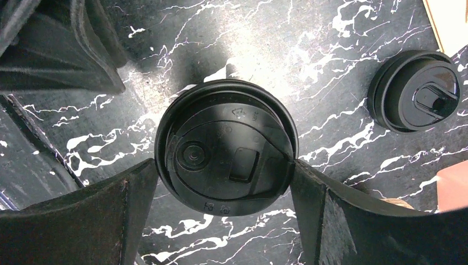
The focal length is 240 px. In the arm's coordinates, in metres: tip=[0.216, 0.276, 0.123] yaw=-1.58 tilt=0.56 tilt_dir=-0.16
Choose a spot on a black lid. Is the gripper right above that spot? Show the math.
Black lid: pixel (226, 144)
Spot straight below the gripper: (221, 163)
Gap right in the image ≈ 0.002 m
Gap up in the image ≈ 0.018 m
Image right, in the arm's axes = (cos(yaw), sin(yaw)) = (cos(-1.58), sin(-1.58)) = (-0.009, -1.000)
Image up, in the arm's axes = (-sin(yaw), cos(yaw)) = (1.000, -0.009)
Move = gap right × image right + gap up × image up = 0.002 × (-0.009, -1.000) + 0.018 × (1.000, -0.009) = (0.018, -0.002) m
New position = tip + move = (0.216, 0.276) + (0.018, -0.002) = (0.234, 0.274) m
Distance to move = √(0.018² + (-0.002)²) = 0.018 m
Lined up (within 0.02 m)? 0.018 < 0.02, so yes
